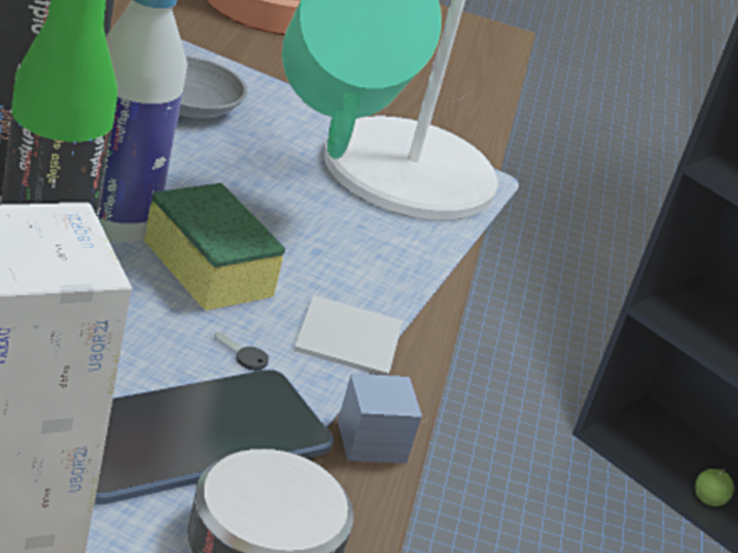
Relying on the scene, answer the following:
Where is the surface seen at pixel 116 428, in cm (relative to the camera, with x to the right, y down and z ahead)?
(-14.3, 8.6, 84.8)

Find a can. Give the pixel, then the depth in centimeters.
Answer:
[269, 523], 77.2 centimeters

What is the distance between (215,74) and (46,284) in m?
0.612

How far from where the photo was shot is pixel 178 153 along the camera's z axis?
1.137m

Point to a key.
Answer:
[244, 354]

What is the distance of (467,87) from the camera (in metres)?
1.360

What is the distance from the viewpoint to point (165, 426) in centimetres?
85.9

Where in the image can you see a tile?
(349, 335)

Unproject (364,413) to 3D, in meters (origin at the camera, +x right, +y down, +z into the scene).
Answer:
(-0.002, 0.079, 0.868)

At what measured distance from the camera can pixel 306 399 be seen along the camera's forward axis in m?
0.923

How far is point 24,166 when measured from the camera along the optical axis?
2.951 ft

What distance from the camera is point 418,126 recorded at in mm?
1167

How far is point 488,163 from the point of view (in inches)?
47.67

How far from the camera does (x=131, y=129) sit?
0.972 metres
